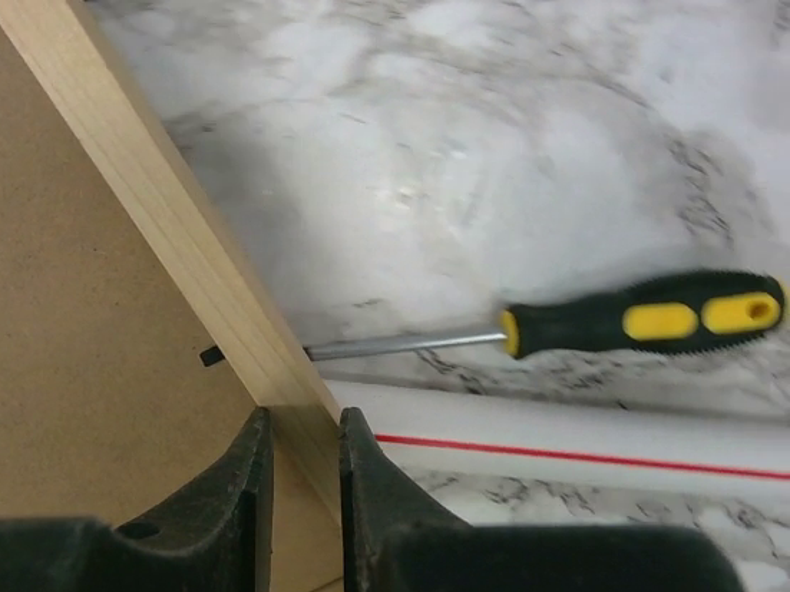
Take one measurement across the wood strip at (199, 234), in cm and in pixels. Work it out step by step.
Real size ~ 1.7 cm
Edge pixels: (161, 260), (221, 220)
Size in the image = sqrt((221 - 161)**2 + (260 - 220)**2) = 72 px
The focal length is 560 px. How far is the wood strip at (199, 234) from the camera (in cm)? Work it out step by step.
Depth = focal length * real size / size in the image = 560 * 1.7 / 72 = 13.2 cm
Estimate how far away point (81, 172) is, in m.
0.16
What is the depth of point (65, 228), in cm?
16.1
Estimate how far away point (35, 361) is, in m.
0.17
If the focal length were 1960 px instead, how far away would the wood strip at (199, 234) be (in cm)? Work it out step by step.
Depth = focal length * real size / size in the image = 1960 * 1.7 / 72 = 46.3 cm
